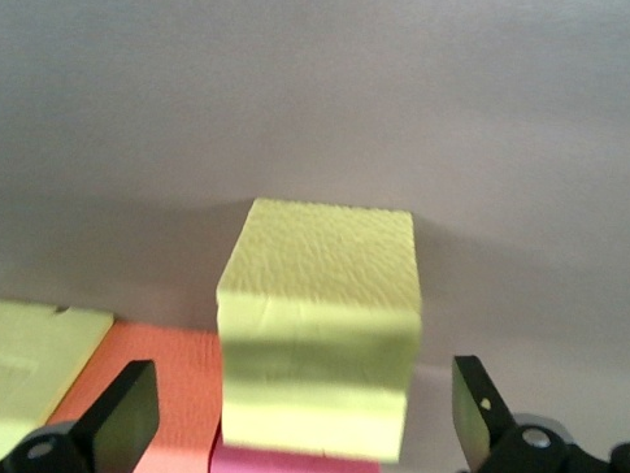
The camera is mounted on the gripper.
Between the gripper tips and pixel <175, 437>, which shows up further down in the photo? In the photo, pixel <175, 437> appears further down.
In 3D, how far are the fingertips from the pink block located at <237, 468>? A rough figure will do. Distance is 5 cm.
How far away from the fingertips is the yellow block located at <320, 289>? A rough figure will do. 4 cm from the fingertips.
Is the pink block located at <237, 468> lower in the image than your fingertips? Yes.
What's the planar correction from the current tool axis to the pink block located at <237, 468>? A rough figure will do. Move the gripper 2 cm left and 4 cm down.
